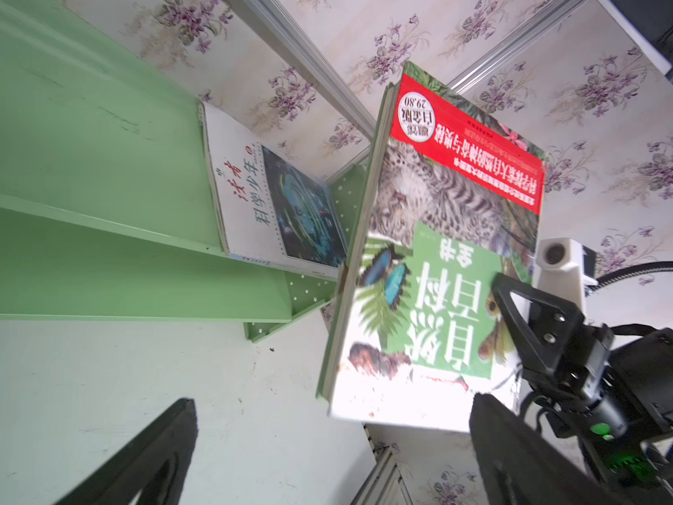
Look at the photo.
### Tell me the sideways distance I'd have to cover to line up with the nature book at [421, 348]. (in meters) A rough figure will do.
0.07 meters right

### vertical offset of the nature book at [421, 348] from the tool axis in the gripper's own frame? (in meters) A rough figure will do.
0.08 meters down

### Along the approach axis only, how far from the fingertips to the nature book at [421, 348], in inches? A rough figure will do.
4 inches

